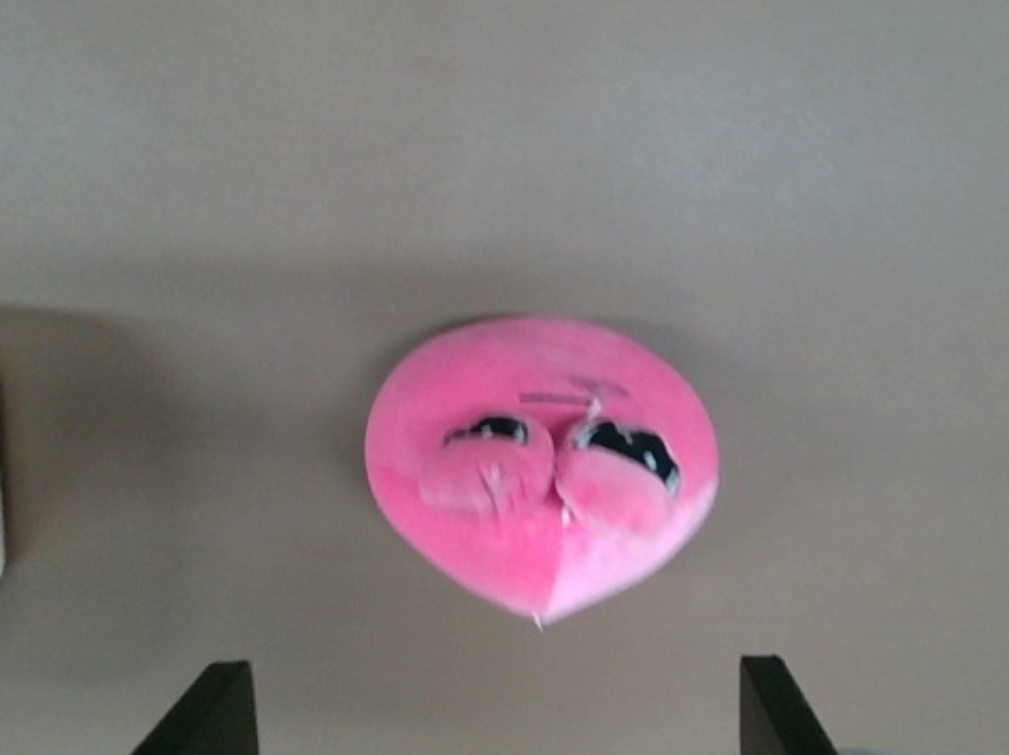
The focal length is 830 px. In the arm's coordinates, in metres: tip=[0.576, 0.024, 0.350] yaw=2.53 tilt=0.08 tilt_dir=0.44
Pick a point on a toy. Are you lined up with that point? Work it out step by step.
Toy: pixel (546, 477)
Spot straight below the gripper: (539, 436)
Gap right in the picture ≈ 0.003 m
Gap up in the picture ≈ -0.015 m
Picture right, in the arm's axes = (cos(yaw), sin(yaw)) = (cos(2.53), sin(2.53)) = (-0.819, 0.574)
Picture up, in the arm's axes = (-sin(yaw), cos(yaw)) = (-0.574, -0.819)
Move = gap right * picture right + gap up * picture up = 0.003 * (-0.819, 0.574) + (-0.015) * (-0.574, -0.819) = (0.006, 0.014) m
Target = tip + move = (0.576, 0.024) + (0.006, 0.014) = (0.582, 0.038) m
Length of the move = sqrt(0.006^2 + 0.014^2) = 0.015 m
Lined up (within 0.02 m)? 0.015 < 0.02, so yes
